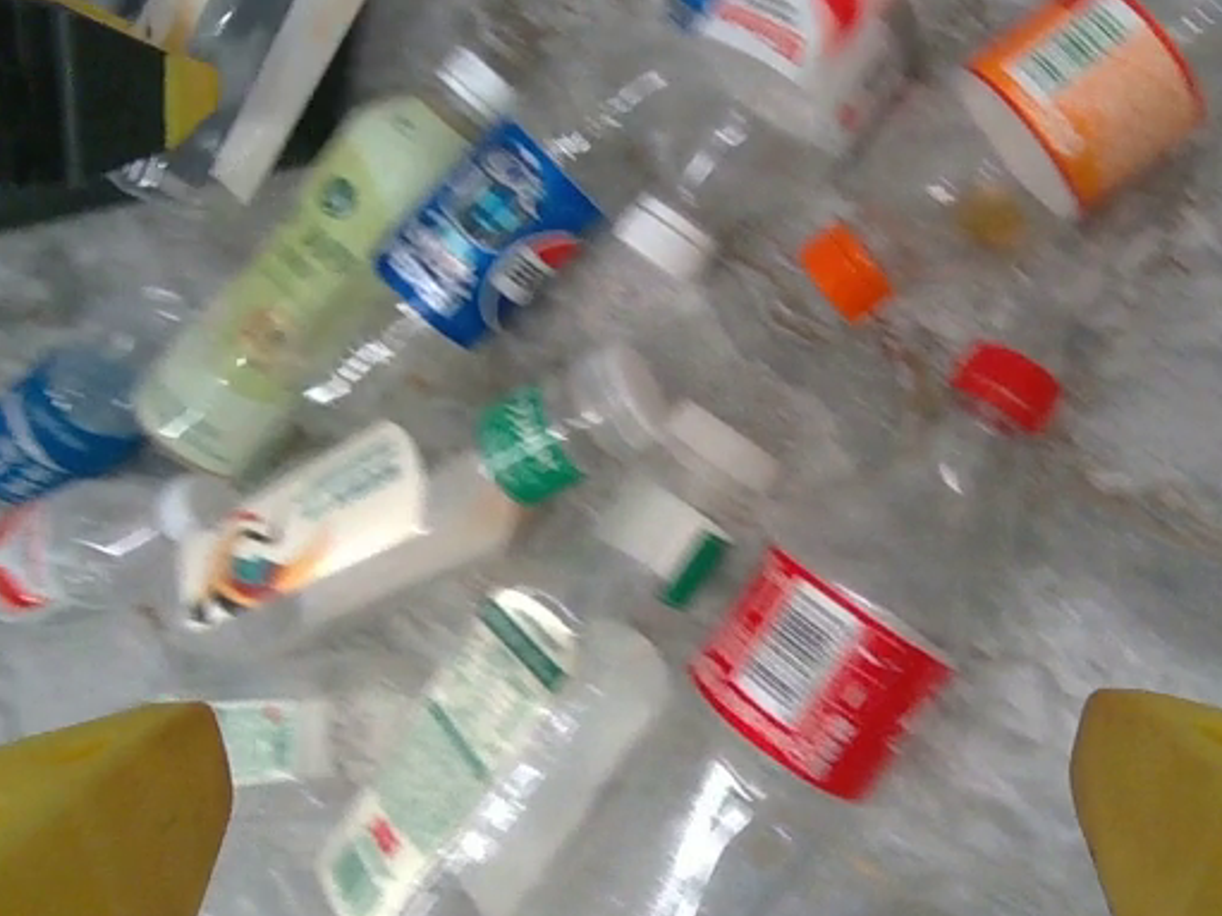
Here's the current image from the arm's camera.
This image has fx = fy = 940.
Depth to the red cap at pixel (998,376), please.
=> 0.258m
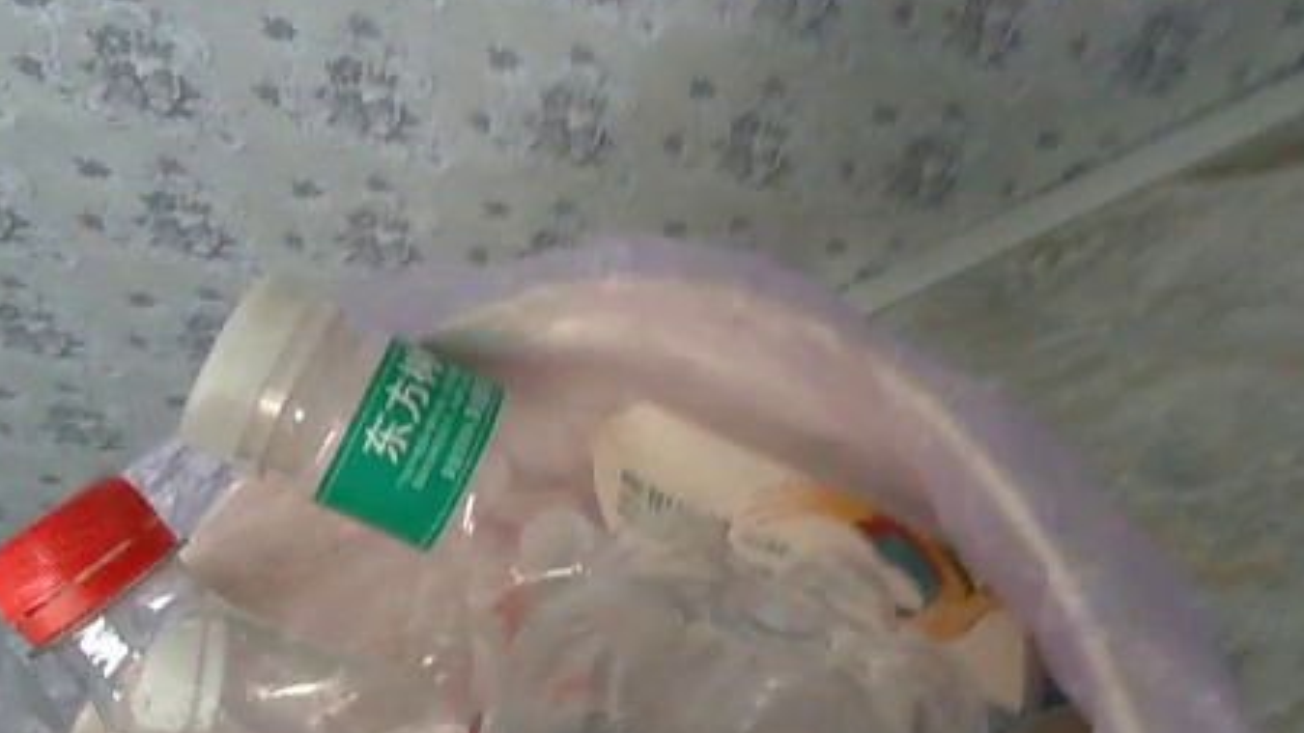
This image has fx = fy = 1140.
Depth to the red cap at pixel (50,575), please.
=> 0.189m
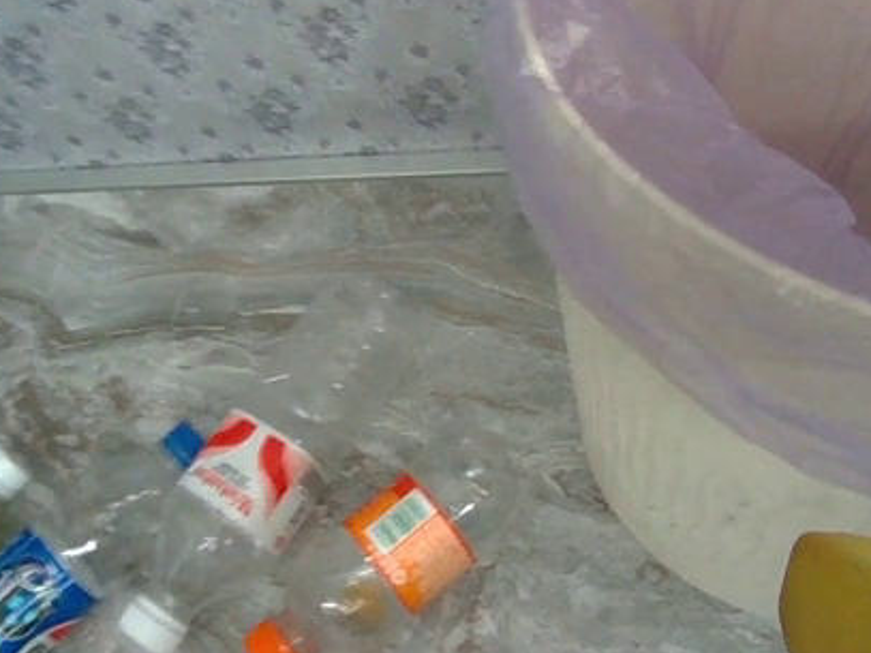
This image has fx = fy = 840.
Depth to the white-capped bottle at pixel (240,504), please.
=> 0.418m
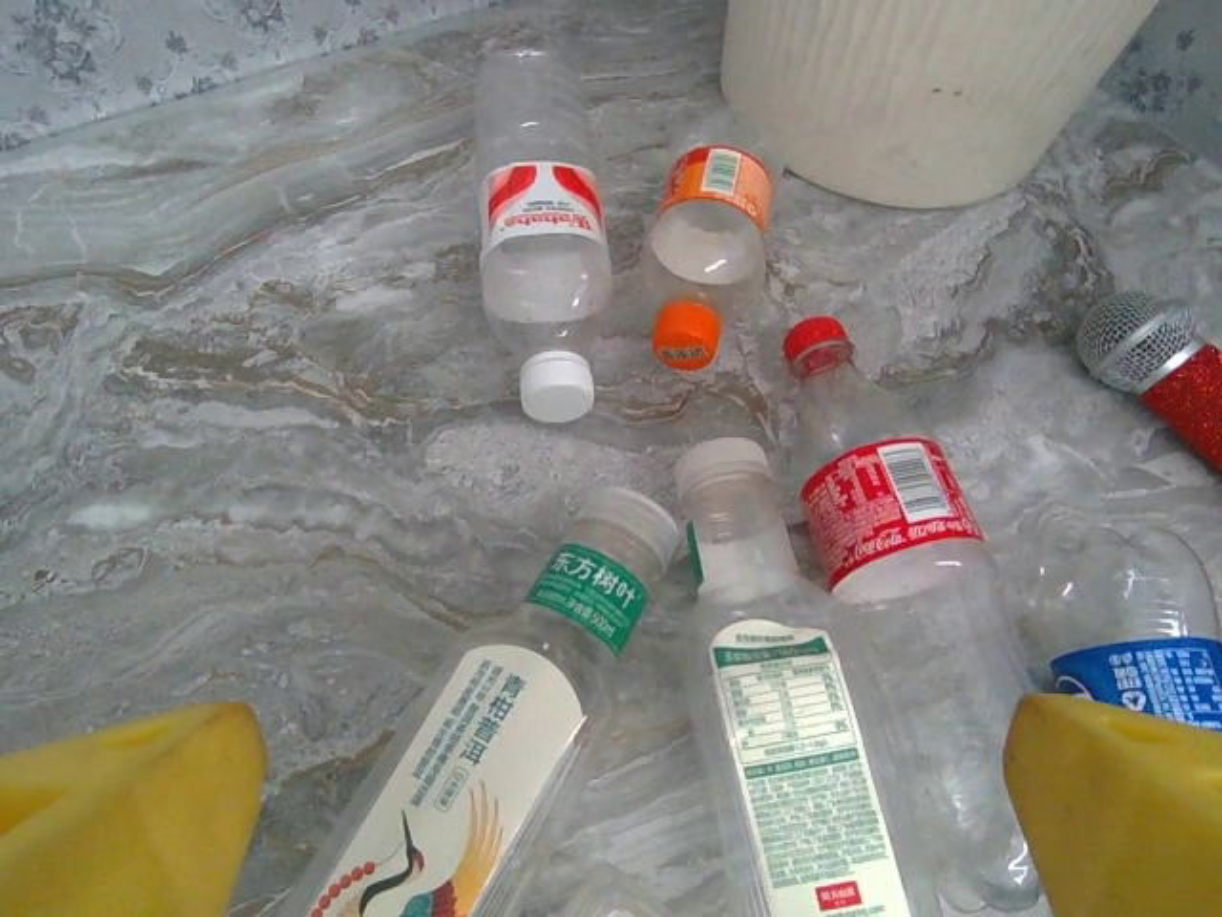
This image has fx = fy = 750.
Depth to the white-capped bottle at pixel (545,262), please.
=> 0.334m
